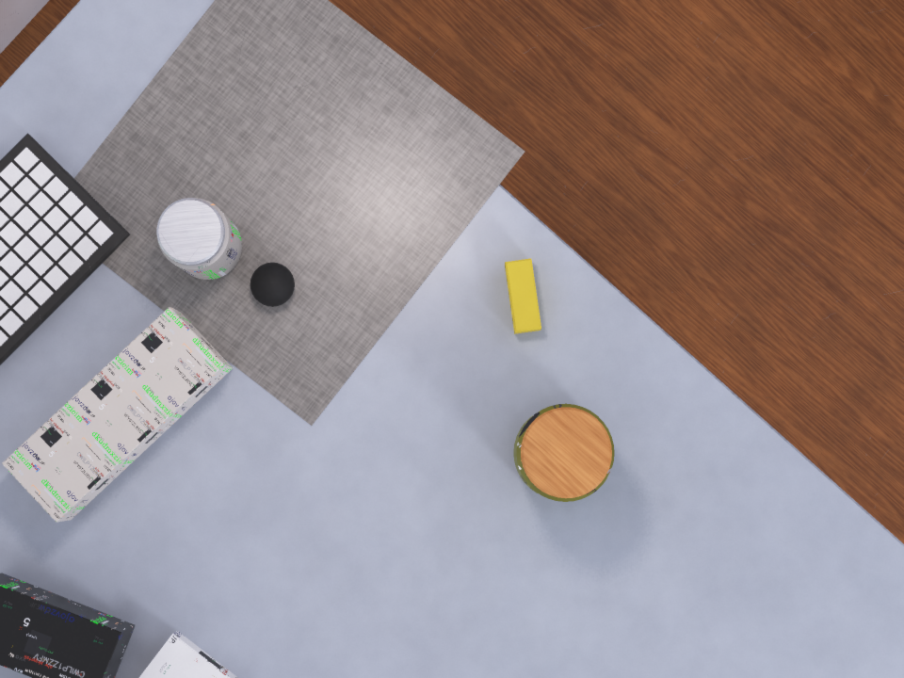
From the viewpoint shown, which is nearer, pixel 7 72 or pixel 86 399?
pixel 86 399

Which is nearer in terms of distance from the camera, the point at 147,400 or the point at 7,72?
the point at 147,400

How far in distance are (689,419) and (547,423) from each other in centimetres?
18.3

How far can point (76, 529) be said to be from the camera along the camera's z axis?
6.026ft

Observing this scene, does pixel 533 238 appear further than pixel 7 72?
No

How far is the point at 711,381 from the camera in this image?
6.040ft

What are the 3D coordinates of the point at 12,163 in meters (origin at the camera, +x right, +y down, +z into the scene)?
(-0.397, -0.159, 1.838)

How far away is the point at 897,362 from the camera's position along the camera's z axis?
2.654 metres

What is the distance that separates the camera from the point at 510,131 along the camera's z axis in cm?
267.5

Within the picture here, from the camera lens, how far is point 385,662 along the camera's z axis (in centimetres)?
182.8

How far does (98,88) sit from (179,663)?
0.526 m

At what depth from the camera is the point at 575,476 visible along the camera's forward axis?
1.712 metres

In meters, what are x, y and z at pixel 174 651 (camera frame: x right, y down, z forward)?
(-0.245, 0.276, 1.800)

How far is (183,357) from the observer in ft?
5.825

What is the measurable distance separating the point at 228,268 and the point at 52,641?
0.361 m

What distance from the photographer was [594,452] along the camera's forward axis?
67.43 inches
